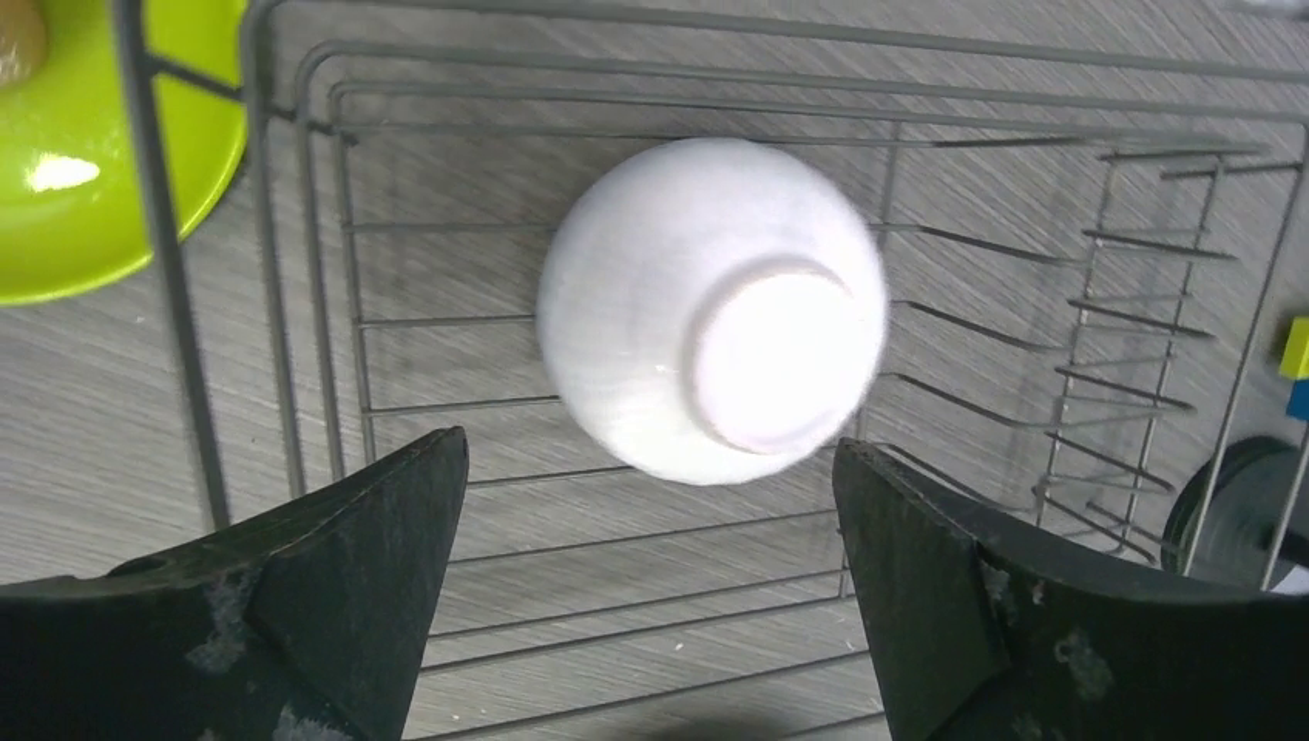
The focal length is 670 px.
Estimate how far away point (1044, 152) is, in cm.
29.4
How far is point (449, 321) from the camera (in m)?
0.221
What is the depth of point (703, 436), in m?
0.185
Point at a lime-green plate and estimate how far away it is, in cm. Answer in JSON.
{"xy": [74, 243], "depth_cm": 19.3}
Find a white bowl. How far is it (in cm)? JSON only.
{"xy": [710, 300], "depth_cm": 16.9}
